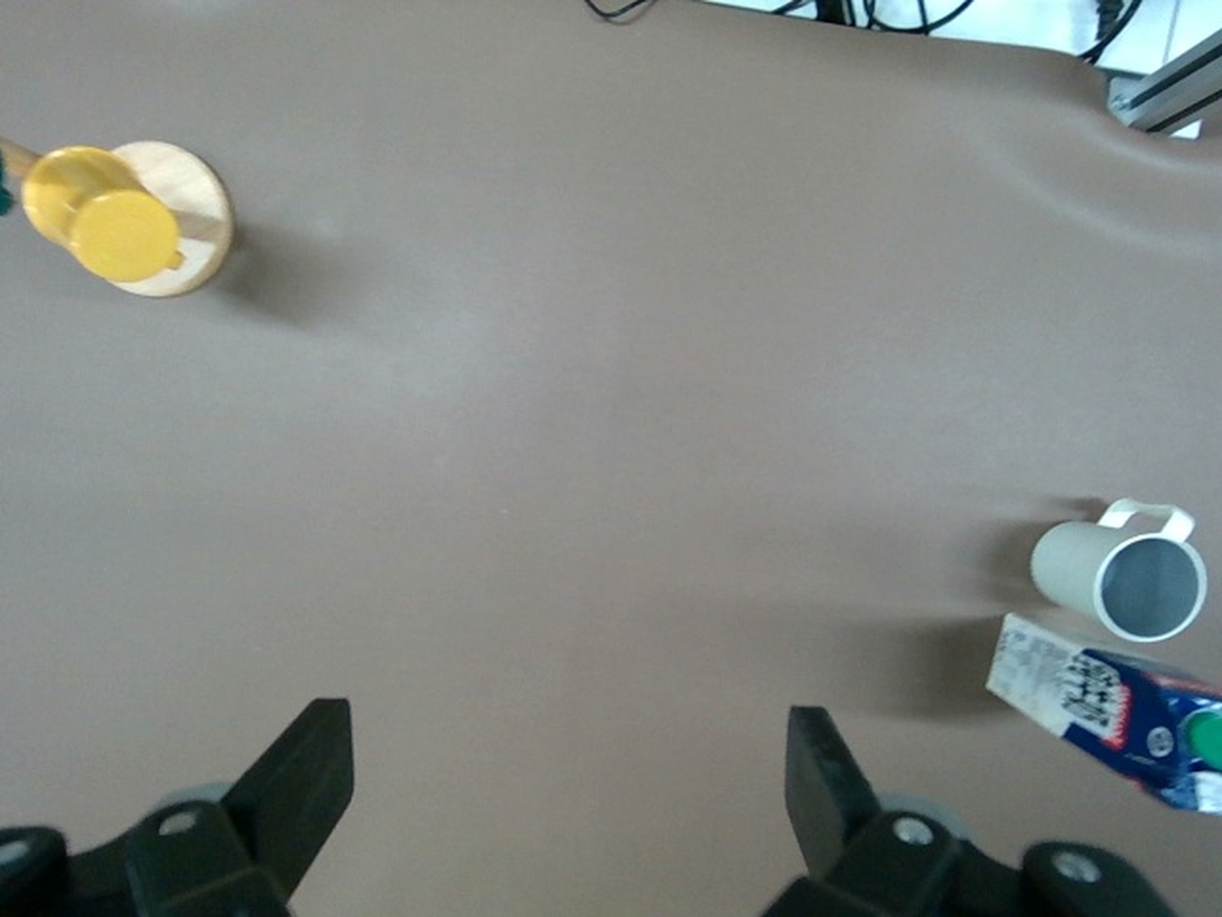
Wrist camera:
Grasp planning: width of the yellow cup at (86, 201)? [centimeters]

Roughly 6.5 centimeters

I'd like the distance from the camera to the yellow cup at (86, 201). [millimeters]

Roughly 487 millimeters

